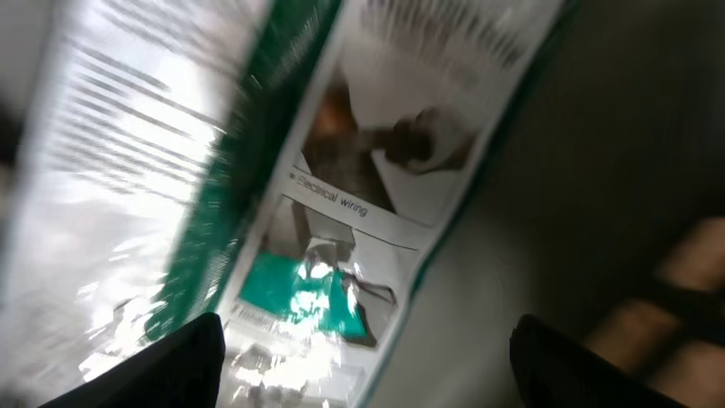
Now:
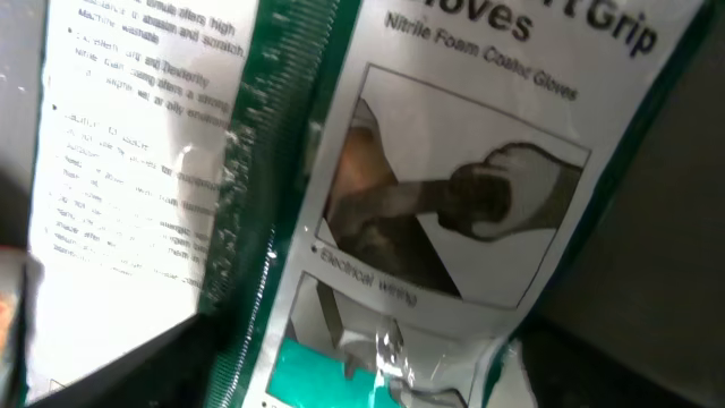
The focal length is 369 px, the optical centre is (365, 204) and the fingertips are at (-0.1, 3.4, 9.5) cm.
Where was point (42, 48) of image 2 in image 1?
out of view
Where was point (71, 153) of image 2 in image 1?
[82, 83]
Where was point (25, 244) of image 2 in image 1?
[12, 159]
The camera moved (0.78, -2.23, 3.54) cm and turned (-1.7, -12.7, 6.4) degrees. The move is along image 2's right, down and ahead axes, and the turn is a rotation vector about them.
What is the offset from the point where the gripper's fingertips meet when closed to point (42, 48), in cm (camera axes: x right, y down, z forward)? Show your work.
In image 1: out of view, so can't triangulate
Depth by eye ≈ 9.0 cm
Right of the camera = (x - centre x) · depth / focal length = (42 - 365) · 9.0 / 369 = -7.9 cm
Down from the camera = (y - centre y) · depth / focal length = (48 - 204) · 9.0 / 369 = -3.8 cm
From the fingertips = (right, down, depth) - fingertips = (-7.9, -3.8, 9.0) - (-0.1, 3.4, 9.5) = (-7.8, -7.2, -0.5) cm
Between the fingers? no
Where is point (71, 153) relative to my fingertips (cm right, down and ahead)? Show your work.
In image 1: (82, 83)
Lens distortion: small
With the camera's turn undone = (82, 83) rotated by (1.7, 12.7, -6.4) degrees = (183, 112)
Parallax in x = 183 - 71 = 112 px
Pixels from centre = 183 - 365 = -182 px
Depth = (focal length · move right - pixels from centre · move ahead) / parallax = (369 · 0.78 - (-182) · 3.54) / 112 = (287.82 - (-644.28)) / 112 = 932.1 / 112 = 8.3 cm
Right of the camera = (x - centre x) · depth / focal length = (71 - 365) · 8.3 / 369 = -6.6 cm
Down from the camera = (y - centre y) · depth / focal length = (153 - 204) · 8.3 / 369 = -1.1 cm
From the fingertips = (right, down, depth) - fingertips = (-6.6, -1.1, 8.3) - (-0.1, 3.4, 9.5) = (-6.5, -4.5, -1.2) cm
Between the fingers? no
